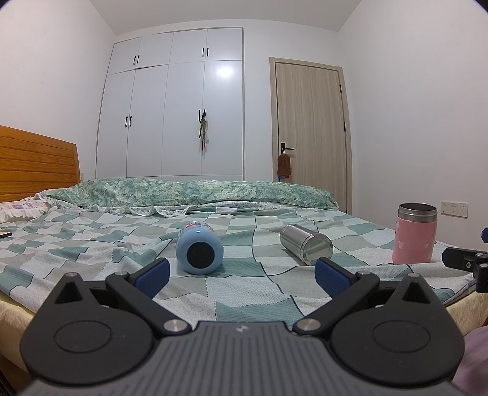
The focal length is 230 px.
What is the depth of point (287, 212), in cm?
107.1
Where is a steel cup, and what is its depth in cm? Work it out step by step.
Location: (306, 248)
Edges: (300, 260), (311, 230)
Size in the image = sqrt((311 - 300)**2 + (260 - 230)**2) = 32 px
True size ~ 5.9 cm
Distance = focal length * true size / size in the image = 230 * 5.9 / 32 = 42.4 cm
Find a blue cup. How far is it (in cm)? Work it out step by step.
Location: (200, 249)
Edges: (176, 248), (223, 248)
Size in the image = 223 - 176 = 47 px
True size ~ 7.9 cm
Distance = focal length * true size / size in the image = 230 * 7.9 / 47 = 38.7 cm
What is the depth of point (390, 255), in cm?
39.1
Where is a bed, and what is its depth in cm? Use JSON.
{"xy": [244, 298], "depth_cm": 27.3}
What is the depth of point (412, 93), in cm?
128.3
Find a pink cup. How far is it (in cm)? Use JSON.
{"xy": [415, 234], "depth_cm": 29.4}
